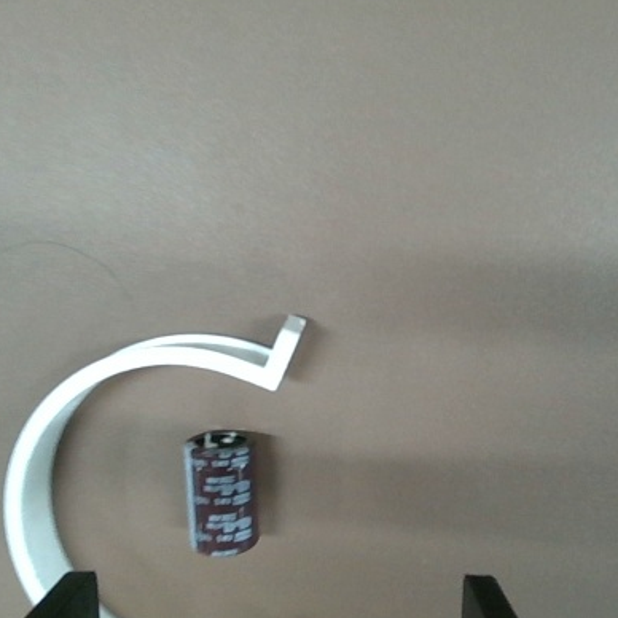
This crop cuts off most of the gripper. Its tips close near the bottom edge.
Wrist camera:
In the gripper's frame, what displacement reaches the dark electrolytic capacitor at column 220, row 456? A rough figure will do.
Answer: left by 3 centimeters, up by 2 centimeters and forward by 8 centimeters
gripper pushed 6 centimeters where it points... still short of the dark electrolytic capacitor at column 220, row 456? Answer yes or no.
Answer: yes
